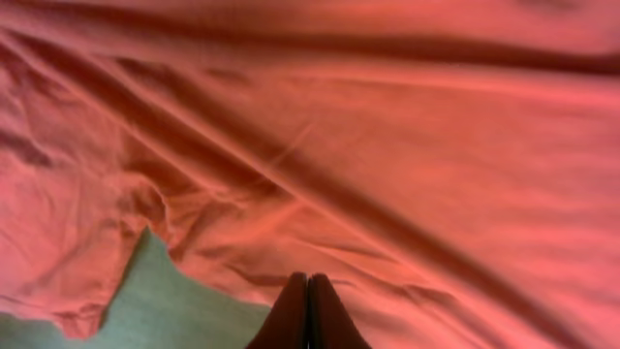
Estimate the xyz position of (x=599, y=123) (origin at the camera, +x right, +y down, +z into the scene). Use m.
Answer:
(0.146, -0.025, 0.156)

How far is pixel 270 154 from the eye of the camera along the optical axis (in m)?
0.185

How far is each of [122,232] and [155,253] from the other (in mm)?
27

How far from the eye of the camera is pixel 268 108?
180mm

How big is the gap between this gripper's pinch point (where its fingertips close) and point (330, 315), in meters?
0.030

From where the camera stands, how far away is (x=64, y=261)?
0.225 meters

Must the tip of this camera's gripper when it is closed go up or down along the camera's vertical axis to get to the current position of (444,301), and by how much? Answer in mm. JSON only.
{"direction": "down", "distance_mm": 43}

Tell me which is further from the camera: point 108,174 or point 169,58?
point 108,174

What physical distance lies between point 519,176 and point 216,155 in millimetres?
171

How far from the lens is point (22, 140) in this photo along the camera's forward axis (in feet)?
0.687

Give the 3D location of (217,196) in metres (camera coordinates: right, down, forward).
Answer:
(-0.056, 0.014, 0.196)

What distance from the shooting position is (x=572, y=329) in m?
0.182

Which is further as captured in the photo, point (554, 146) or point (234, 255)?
point (234, 255)

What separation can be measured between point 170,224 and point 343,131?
12.8 cm

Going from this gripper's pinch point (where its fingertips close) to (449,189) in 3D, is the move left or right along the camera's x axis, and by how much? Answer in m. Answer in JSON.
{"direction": "right", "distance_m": 0.079}

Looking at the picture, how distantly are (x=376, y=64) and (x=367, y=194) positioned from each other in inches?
2.81

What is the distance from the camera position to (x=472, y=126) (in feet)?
0.541

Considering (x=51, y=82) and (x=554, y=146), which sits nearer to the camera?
(x=554, y=146)

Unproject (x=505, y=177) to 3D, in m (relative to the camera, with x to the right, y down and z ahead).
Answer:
(0.107, 0.002, 0.169)

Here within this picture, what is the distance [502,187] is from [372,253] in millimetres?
81

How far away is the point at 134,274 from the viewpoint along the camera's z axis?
0.219 m

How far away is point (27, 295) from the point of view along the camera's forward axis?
236mm

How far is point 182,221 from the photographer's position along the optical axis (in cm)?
20.4

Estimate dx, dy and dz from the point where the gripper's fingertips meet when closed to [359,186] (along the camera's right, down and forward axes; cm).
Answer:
(3.1, -2.7, 8.7)

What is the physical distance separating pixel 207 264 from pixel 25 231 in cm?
13.8
